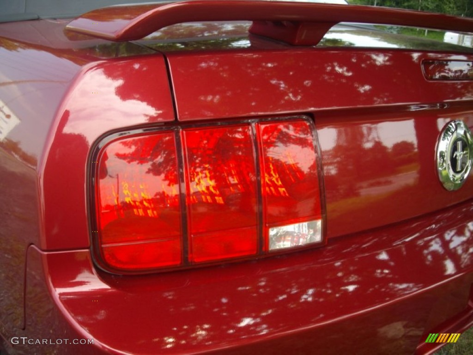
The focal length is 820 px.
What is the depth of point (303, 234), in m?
1.33
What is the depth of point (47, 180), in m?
1.20
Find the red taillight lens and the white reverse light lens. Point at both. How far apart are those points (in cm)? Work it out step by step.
Red taillight lens: at (205, 194), depth ≈ 124.8 cm
White reverse light lens: at (295, 235), depth ≈ 131.8 cm
Gap in the image plane ≈ 15.6 cm
Depth gap = 131.8 - 124.8 = 7.0 cm
Straight-line distance = √(gap in the image plane² + depth gap²) = √(15.6² + 7.0²) = 17.1 cm
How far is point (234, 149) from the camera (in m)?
1.26
